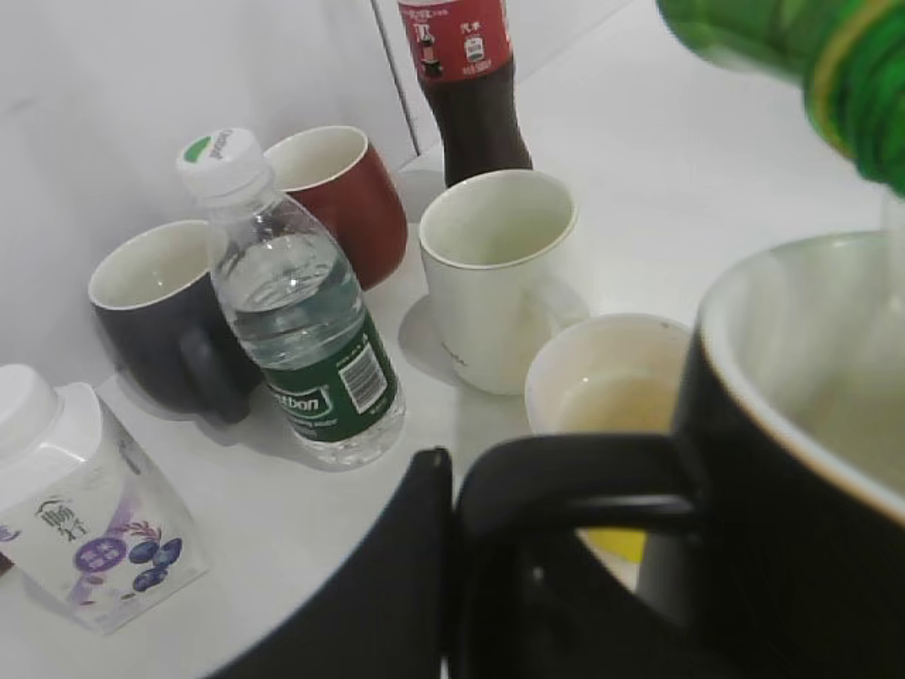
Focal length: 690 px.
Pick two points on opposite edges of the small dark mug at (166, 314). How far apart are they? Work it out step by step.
True size ≈ 11.1 cm
Edges: (139, 236), (201, 416)
Size in the image = √((201 - 139)² + (416 - 236)²) = 190 px
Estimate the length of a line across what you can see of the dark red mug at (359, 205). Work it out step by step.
True size ≈ 11.0 cm
Edges: (300, 132), (403, 258)
Size in the image = √((403 - 300)² + (258 - 132)²) = 163 px
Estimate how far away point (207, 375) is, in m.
0.347
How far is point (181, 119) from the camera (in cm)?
43.8
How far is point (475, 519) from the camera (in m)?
0.090
